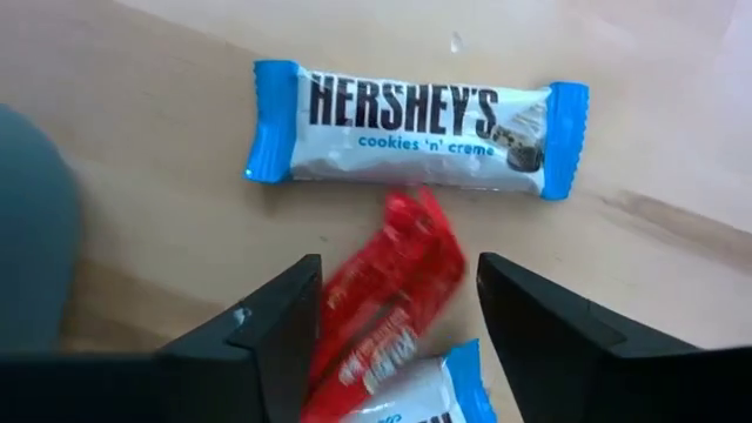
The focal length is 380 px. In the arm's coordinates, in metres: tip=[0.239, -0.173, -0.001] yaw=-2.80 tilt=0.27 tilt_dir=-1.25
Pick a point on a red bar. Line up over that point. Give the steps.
Red bar: at (388, 293)
Where the gripper would land: (411, 273)
Gap right in the picture ≈ -0.007 m
Gap up in the picture ≈ -0.004 m
Picture right, in the arm's axes = (cos(yaw), sin(yaw)) = (cos(-2.80), sin(-2.80)) = (-0.942, -0.335)
Picture up, in the arm's axes = (-sin(yaw), cos(yaw)) = (0.335, -0.942)
Move = gap right × picture right + gap up × picture up = -0.007 × (-0.942, -0.335) + (-0.004) × (0.335, -0.942) = (0.005, 0.006) m
Goal = tip + move = (0.239, -0.173) + (0.005, 0.006) = (0.244, -0.167) m
Length of the move = √(0.005² + 0.006²) = 0.008 m
Lined up before the move (within 0.02 m)? 0.008 < 0.02, so yes
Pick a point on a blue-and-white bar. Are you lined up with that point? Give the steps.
Blue-and-white bar: at (414, 123)
Where the gripper would land: (411, 273)
Gap right in the picture ≈ 0.000 m
Gap up in the picture ≈ 0.041 m
Picture right, in the arm's axes = (cos(yaw), sin(yaw)) = (cos(-2.80), sin(-2.80)) = (-0.942, -0.335)
Picture up, in the arm's axes = (-sin(yaw), cos(yaw)) = (0.335, -0.942)
Move = gap right × picture right + gap up × picture up = 0.000 × (-0.942, -0.335) + 0.041 × (0.335, -0.942) = (0.014, -0.039) m
Goal = tip + move = (0.239, -0.173) + (0.014, -0.039) = (0.253, -0.212) m
Length of the move = √(0.014² + (-0.039)²) = 0.041 m
Lined up (within 0.02 m)? 0.041 ≥ 0.02, so no
